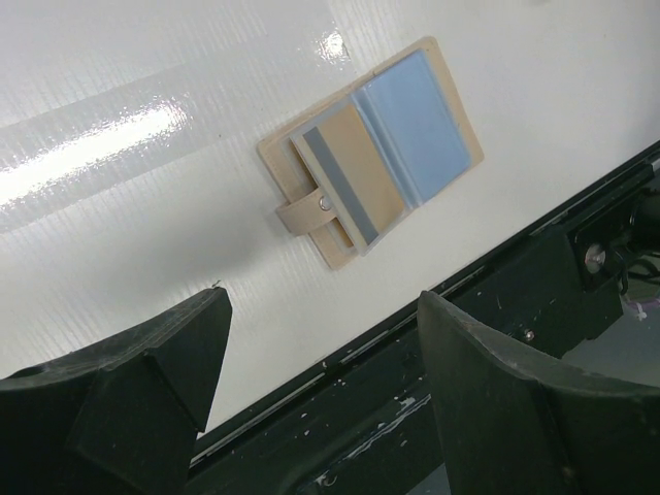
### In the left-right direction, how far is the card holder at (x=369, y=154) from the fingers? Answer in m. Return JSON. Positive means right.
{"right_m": 0.027}

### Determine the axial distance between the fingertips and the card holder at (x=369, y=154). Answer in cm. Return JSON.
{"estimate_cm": 14.8}

